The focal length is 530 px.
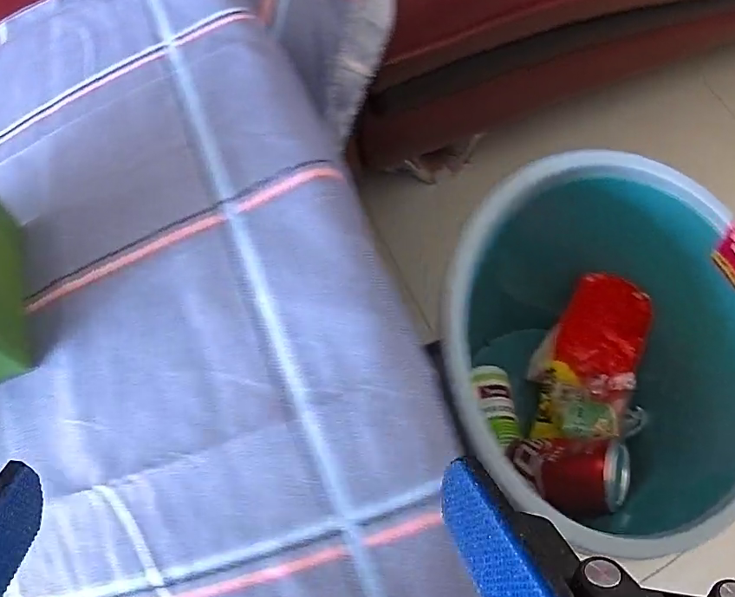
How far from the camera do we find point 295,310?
22.8cm

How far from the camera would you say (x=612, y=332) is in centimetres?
42.5

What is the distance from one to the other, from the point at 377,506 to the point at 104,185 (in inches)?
8.71

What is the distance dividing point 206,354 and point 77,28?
31.2 cm

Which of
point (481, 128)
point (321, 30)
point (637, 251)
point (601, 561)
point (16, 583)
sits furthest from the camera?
point (481, 128)

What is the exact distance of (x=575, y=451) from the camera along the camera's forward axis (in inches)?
14.65

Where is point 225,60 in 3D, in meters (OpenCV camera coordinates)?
(-0.080, -0.147, 0.296)

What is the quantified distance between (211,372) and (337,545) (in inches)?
3.58

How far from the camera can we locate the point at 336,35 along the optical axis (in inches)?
17.15

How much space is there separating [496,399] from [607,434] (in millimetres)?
104

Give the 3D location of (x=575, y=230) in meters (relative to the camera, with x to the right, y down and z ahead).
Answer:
(0.152, -0.048, 0.363)

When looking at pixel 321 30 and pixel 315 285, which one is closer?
pixel 315 285

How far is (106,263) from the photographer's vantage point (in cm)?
24.7

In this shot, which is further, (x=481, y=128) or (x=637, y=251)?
(x=481, y=128)

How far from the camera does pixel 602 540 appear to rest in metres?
0.227

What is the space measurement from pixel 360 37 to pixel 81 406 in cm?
38.9

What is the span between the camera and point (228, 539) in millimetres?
192

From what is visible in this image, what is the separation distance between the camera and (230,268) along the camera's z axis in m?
0.239

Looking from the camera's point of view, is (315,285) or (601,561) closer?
(601,561)

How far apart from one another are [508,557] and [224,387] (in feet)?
0.518

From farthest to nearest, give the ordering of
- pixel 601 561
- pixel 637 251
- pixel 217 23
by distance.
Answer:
pixel 637 251 → pixel 217 23 → pixel 601 561

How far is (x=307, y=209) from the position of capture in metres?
0.247

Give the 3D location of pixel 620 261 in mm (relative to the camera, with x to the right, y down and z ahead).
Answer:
(202, -30, 389)
